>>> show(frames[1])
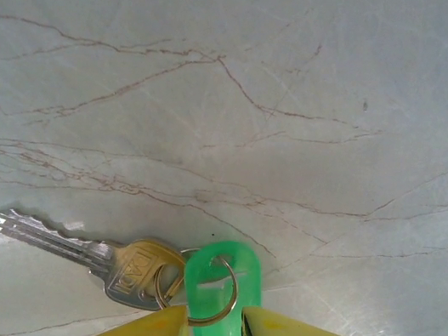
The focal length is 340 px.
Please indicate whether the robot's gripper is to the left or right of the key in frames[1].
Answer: Right.
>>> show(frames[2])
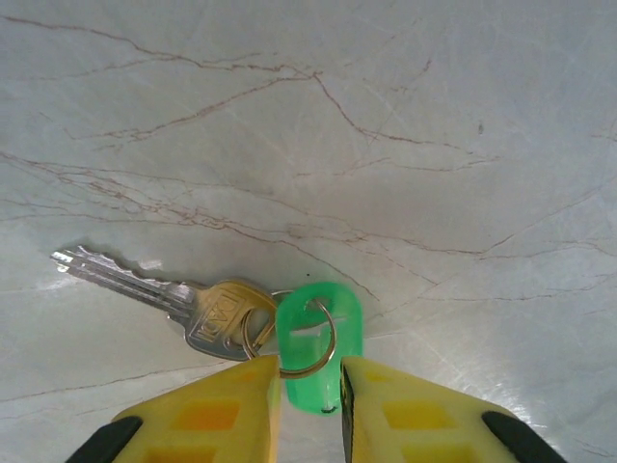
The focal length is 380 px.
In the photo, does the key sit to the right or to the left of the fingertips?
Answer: Left.
